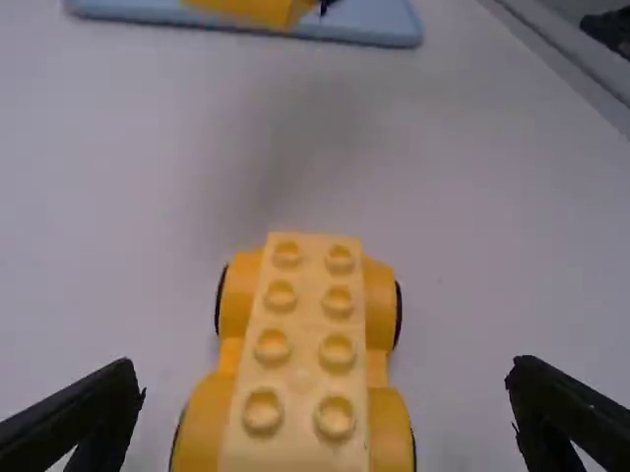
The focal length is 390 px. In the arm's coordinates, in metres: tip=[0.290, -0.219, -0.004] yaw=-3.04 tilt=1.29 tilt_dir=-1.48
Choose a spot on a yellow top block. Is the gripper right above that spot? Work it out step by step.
Yellow top block: pixel (298, 408)
Going straight down, the gripper lands at: (325, 379)
Offset right in the image ≈ -0.006 m
Offset up in the image ≈ -0.008 m
Image right, in the arm's axes = (cos(yaw), sin(yaw)) = (cos(-3.04), sin(-3.04)) = (-0.995, -0.101)
Image up, in the arm's axes = (-sin(yaw), cos(yaw)) = (0.101, -0.995)
Move = offset right · image right + offset up · image up = -0.006 · (-0.995, -0.101) + (-0.008) · (0.101, -0.995) = (0.005, 0.009) m
Target = tip + move = (0.290, -0.219) + (0.005, 0.009) = (0.295, -0.210) m
Length of the move = √(0.005² + 0.009²) = 0.010 m
Lined up (within 0.02 m)? 0.010 < 0.02, so yes
